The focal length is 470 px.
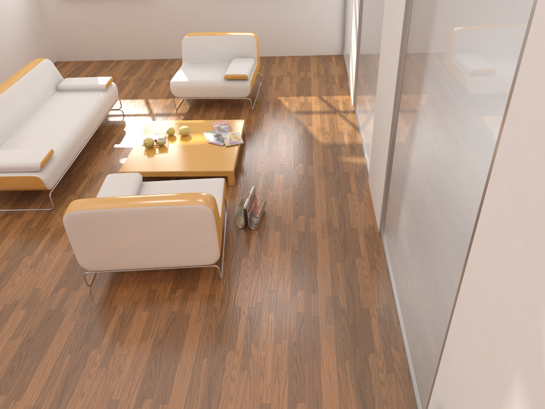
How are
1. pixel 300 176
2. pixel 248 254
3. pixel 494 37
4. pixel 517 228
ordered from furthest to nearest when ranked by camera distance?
pixel 300 176, pixel 248 254, pixel 494 37, pixel 517 228

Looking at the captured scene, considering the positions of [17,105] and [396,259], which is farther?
[17,105]

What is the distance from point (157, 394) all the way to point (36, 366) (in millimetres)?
756

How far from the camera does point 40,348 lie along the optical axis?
2.79m

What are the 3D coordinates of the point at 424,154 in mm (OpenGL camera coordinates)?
(727, 241, -2259)

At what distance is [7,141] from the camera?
4.18 meters

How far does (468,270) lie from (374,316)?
1358 mm

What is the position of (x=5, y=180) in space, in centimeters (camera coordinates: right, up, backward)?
(-213, 19, -376)

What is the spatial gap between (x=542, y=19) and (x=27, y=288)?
10.7 feet

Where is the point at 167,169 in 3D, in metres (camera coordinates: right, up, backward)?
(-0.91, 0.30, -4.10)

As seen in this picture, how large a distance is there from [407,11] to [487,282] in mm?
1719

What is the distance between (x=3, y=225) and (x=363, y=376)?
9.95 feet

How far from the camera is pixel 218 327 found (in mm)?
2855

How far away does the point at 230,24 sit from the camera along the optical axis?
6643 mm

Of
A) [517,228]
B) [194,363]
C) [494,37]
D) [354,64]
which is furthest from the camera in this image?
[354,64]

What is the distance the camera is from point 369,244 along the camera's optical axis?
3.42m

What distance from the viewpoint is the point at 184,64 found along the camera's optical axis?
5.68 metres

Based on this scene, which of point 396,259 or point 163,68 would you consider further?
point 163,68

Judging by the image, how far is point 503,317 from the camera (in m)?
1.32

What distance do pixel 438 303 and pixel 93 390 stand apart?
6.06 ft

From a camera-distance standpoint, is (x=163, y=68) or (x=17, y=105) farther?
(x=163, y=68)

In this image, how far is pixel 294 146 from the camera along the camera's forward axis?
183 inches

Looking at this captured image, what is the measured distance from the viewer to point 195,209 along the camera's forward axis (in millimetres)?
2791
